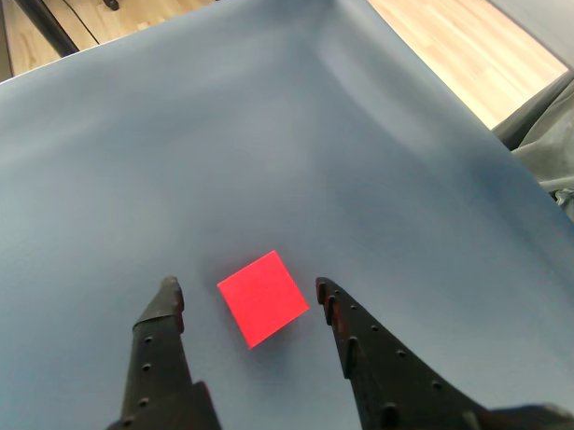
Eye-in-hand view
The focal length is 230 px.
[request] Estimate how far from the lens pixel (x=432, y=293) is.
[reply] around 15.7 cm
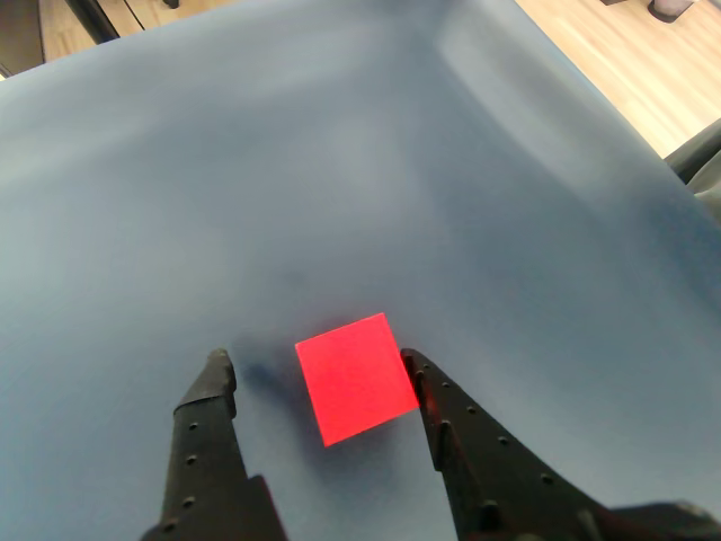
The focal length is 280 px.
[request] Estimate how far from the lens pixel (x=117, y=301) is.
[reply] around 14.1 cm
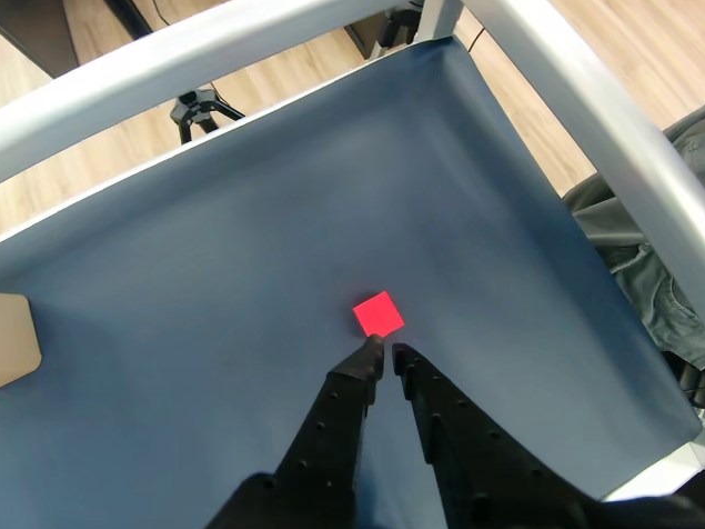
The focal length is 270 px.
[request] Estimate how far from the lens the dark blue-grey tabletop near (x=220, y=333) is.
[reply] around 19.0 cm
